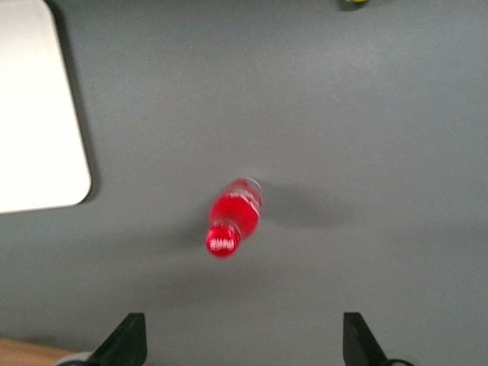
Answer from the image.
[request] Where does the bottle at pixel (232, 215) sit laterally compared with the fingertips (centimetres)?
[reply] 1.8 to the left
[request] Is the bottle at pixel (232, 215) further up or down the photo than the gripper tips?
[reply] up
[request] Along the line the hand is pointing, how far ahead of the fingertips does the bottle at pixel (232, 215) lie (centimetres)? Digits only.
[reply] 15.1
